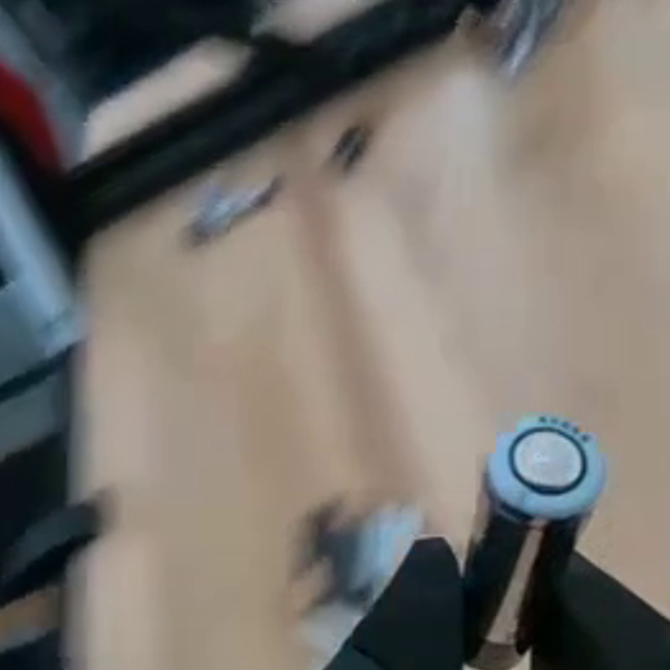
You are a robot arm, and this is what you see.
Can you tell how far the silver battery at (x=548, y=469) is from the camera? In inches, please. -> 3.0 inches, roughly.
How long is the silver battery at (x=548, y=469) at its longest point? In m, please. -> Approximately 0.023 meters.
